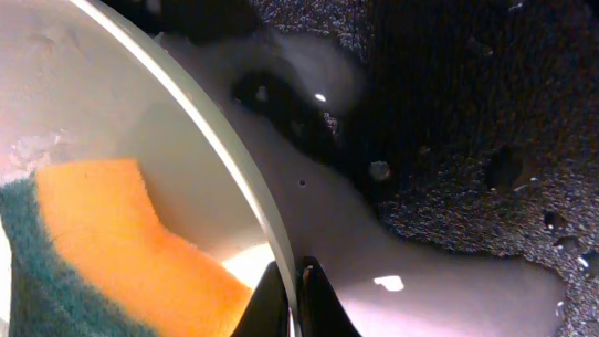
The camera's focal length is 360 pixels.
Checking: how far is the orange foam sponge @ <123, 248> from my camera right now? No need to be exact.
I'd say 12 cm.

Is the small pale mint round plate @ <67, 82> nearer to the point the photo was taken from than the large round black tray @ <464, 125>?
no

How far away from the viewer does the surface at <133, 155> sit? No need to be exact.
That's 11 cm.

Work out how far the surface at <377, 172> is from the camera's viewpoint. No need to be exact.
Looks like 8 cm.

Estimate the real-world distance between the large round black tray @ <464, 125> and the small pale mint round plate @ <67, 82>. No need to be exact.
11 cm

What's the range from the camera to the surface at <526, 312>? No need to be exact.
Close to 9 cm.

